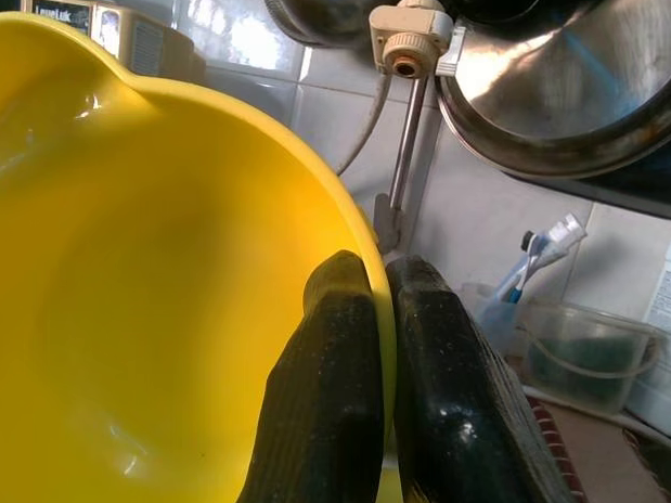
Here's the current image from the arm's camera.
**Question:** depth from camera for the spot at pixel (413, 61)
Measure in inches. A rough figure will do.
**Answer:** 14 inches

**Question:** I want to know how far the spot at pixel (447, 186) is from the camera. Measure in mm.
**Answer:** 541 millimeters

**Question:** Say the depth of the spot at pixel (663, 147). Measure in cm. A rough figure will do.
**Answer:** 43 centimeters

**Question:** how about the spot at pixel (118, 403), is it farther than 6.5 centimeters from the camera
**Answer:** yes

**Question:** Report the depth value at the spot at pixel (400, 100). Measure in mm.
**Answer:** 547 millimeters

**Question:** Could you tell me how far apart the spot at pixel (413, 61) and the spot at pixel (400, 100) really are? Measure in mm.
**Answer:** 209 millimeters

